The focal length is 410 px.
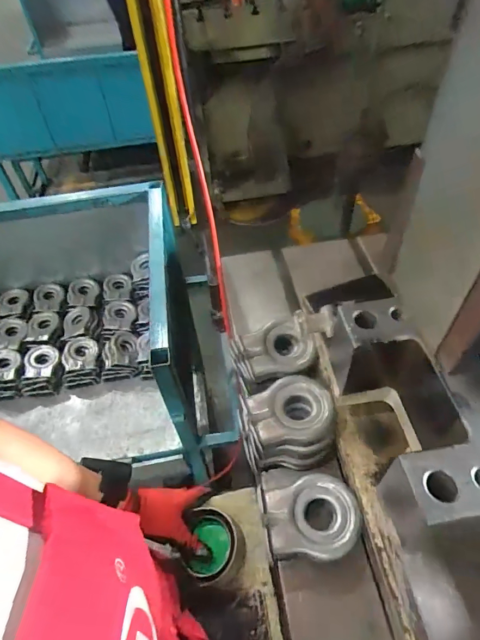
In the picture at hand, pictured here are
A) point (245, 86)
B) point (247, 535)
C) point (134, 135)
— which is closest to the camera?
point (247, 535)

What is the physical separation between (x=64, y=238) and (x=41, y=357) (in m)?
0.357

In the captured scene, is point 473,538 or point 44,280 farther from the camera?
point 44,280

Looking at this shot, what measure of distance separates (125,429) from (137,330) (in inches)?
11.27

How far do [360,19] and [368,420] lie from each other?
5.414ft

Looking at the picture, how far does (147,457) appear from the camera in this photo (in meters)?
1.049

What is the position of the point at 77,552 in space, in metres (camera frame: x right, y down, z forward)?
(-0.099, 0.141, 0.248)

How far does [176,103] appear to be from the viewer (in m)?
0.771

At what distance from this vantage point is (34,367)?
1.121m

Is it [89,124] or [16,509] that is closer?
[16,509]

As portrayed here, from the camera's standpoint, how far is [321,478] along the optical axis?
53.6 cm

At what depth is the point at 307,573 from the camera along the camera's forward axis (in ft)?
1.682

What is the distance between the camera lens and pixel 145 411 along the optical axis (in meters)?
1.110

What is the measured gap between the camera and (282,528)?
19.76 inches

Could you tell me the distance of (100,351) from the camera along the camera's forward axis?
117.7 cm

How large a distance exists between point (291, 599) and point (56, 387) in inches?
33.88

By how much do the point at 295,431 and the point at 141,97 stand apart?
155.8cm

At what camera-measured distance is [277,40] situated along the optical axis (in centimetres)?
203.4

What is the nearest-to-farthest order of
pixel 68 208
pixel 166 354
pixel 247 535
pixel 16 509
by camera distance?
pixel 16 509 → pixel 247 535 → pixel 166 354 → pixel 68 208

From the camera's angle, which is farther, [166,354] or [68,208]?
[68,208]

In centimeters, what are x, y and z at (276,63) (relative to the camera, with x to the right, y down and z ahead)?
(18.6, -131.8, 210.0)

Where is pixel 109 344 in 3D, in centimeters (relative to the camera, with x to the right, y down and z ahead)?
(-37.9, 7.0, 118.6)

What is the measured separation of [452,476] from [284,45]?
2245mm
